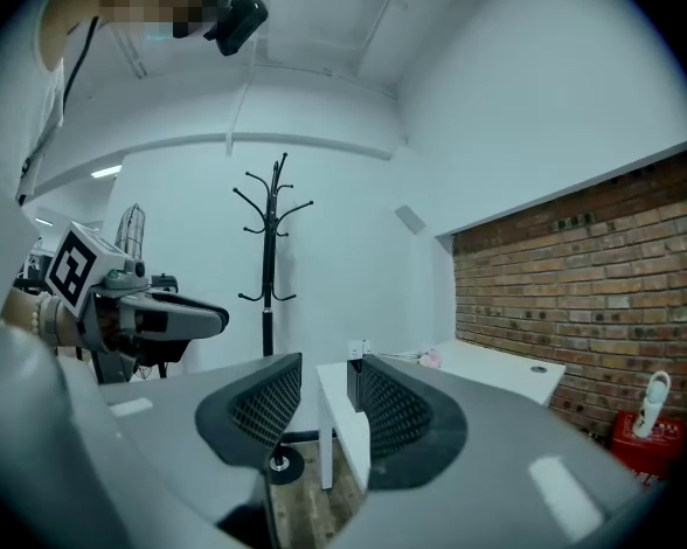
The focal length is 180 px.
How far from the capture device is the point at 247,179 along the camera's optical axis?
0.962m

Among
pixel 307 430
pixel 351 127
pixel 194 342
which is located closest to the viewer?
pixel 194 342

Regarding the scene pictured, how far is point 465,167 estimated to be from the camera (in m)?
0.842

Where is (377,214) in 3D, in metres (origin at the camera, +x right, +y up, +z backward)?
(0.250, 0.430, -1.220)

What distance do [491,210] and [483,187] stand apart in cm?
14.0

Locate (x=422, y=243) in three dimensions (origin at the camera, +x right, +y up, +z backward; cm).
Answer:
(56.8, 22.0, -121.2)

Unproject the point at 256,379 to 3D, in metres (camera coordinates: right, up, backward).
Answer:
(-0.039, -0.049, -0.069)

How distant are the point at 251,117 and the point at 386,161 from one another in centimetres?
111.2

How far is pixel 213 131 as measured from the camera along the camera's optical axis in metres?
0.847

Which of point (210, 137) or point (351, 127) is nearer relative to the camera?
point (210, 137)

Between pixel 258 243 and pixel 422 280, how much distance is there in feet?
3.607

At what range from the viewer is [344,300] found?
108.9 cm

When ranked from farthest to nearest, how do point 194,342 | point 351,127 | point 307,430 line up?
point 351,127
point 307,430
point 194,342

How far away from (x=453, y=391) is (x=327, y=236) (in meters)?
1.084

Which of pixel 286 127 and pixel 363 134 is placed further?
pixel 363 134

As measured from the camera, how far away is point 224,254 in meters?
0.893

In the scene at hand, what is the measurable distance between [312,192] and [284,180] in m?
0.204

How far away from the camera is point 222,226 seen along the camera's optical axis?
89.9cm

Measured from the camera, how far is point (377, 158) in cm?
128.0

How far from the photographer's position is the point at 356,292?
1118 millimetres

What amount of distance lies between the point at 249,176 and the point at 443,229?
1.315 m

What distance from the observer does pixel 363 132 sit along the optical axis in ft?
3.901

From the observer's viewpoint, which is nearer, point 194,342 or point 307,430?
point 194,342
